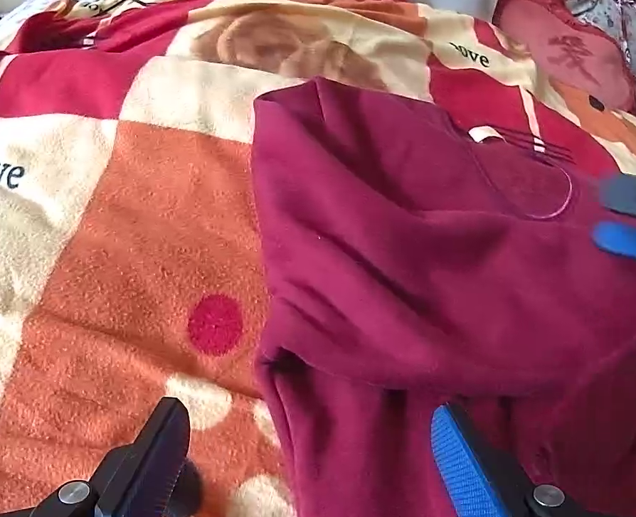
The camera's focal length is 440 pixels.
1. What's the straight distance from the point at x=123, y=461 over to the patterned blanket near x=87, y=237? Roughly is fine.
16cm
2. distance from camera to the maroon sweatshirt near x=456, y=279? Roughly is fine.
24cm
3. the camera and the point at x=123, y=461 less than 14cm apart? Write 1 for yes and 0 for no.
1
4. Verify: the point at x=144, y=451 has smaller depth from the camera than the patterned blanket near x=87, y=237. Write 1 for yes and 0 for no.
1
